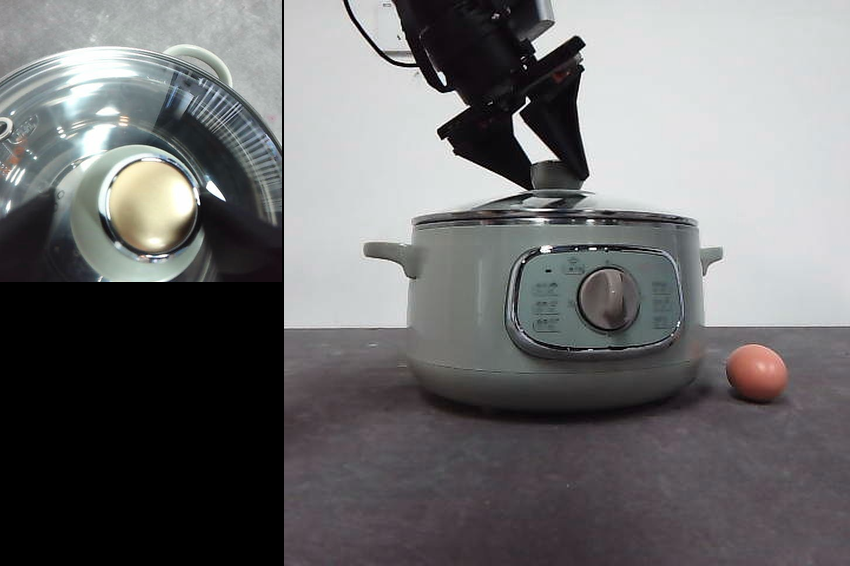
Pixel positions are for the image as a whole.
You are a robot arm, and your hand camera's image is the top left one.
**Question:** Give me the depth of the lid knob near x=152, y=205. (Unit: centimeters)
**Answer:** Depth: 11.4 centimeters.

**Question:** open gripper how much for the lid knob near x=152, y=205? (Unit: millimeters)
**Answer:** Roughly 38 millimeters.

